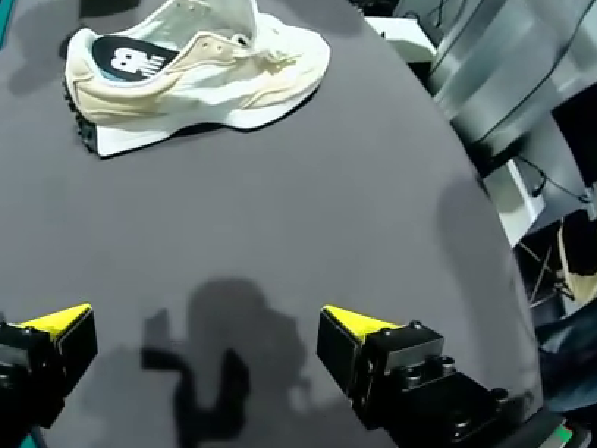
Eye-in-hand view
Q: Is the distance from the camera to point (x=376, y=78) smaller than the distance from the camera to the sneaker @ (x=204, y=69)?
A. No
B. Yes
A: A
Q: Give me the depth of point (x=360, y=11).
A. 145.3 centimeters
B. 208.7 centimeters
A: A
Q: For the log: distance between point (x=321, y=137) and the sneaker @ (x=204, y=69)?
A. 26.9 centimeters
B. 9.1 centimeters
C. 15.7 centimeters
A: C
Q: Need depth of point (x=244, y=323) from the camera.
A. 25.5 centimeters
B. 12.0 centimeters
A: A
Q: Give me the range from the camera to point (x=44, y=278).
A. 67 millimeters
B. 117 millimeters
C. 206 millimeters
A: C
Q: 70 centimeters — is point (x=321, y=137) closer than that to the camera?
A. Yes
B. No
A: A
